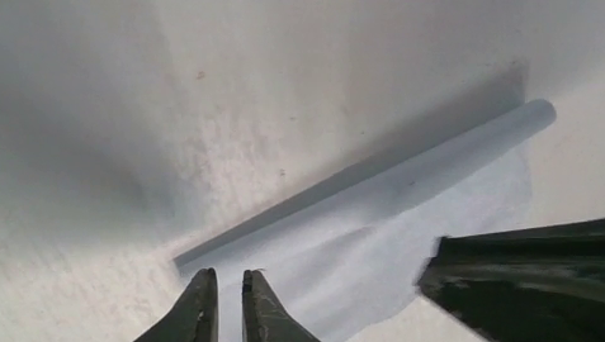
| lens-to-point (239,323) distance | 18.1 centimetres |
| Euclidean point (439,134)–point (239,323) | 9.3 centimetres |
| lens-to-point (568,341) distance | 13.7 centimetres |
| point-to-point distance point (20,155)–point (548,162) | 19.2 centimetres |
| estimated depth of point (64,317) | 14.8 centimetres |
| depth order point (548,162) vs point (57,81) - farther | point (548,162) |
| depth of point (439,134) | 19.2 centimetres |
